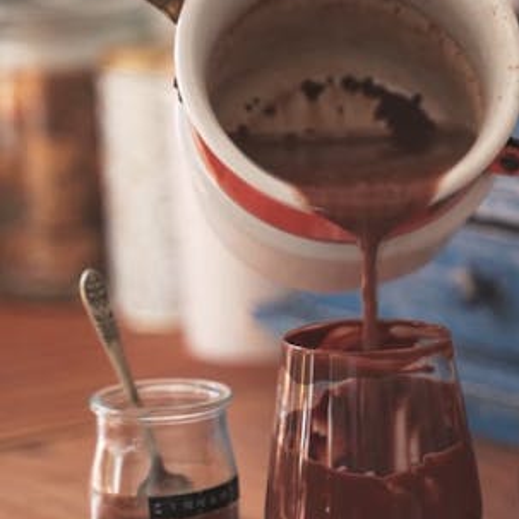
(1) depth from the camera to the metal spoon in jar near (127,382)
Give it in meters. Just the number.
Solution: 1.40
